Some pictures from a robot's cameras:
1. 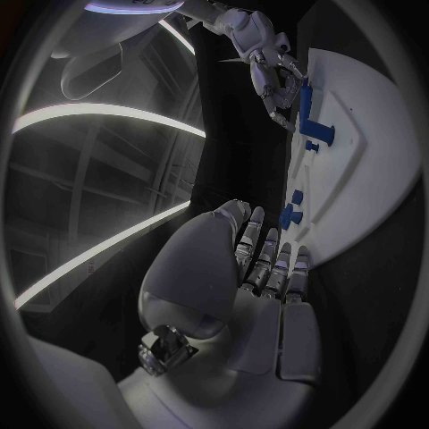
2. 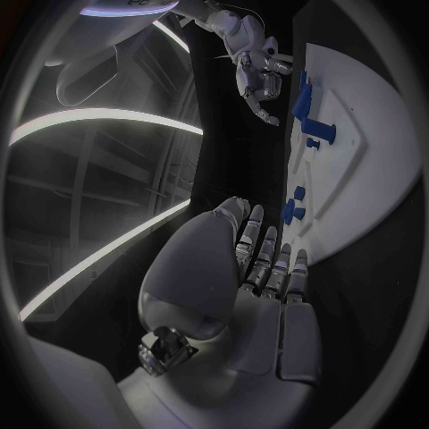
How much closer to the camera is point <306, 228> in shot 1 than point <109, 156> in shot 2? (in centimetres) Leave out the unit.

136.9

